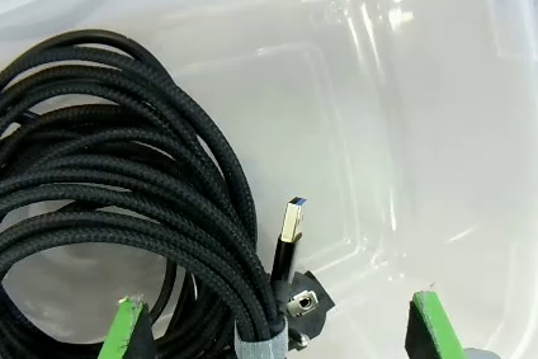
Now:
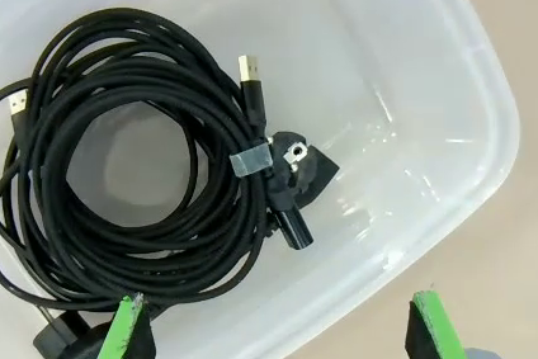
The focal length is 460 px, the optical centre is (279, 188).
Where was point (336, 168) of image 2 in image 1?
[332, 304]
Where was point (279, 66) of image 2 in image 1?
[301, 158]
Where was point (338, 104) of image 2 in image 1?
[352, 220]
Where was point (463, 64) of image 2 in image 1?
[537, 265]
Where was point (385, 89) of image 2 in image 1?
[411, 217]
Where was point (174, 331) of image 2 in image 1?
out of view
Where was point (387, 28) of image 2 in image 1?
[454, 168]
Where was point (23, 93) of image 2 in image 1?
out of view
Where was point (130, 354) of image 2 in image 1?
on the gripper
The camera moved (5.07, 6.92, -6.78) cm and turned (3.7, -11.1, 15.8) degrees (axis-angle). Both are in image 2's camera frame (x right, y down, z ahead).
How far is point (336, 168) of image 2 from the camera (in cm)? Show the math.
Match in image 1: (332, 304)
Lens distortion: small
With the camera's turn undone = (332, 304) rotated by (-3.7, 11.1, -15.8) degrees = (463, 309)
Shift in y = 309 - 168 = 141 px
Pixels from centre = 309 - 188 = 121 px
Depth = (focal length * move down - pixels from centre * move ahead) / shift = (460 * 6.92 - 121 * (-6.78)) / 141 = (3183.2 - (-820.38)) / 141 = 4003.58 / 141 = 28.4 cm
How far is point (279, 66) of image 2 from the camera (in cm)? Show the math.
Match in image 1: (301, 158)
Lens distortion: small
With the camera's turn undone = (301, 158) rotated by (-3.7, 11.1, -15.8) degrees = (386, 170)
Shift in x = 386 - 279 = 107 px
Pixels from centre = 386 - 279 = 107 px
Depth = (focal length * move right - pixels from centre * move ahead) / shift = (460 * 5.07 - 107 * (-6.78)) / 107 = (2332.2 - (-725.46)) / 107 = 3057.66 / 107 = 28.6 cm
